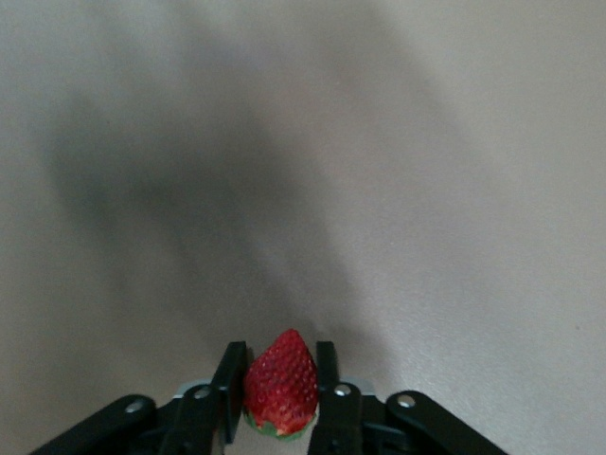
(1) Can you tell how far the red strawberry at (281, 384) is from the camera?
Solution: 13.0 cm
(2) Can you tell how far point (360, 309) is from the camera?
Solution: 16.8 cm
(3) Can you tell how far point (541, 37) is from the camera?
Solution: 18.7 cm
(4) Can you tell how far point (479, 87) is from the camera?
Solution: 18.4 cm
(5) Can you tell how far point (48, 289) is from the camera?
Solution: 17.5 cm
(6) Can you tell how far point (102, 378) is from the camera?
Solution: 16.7 cm
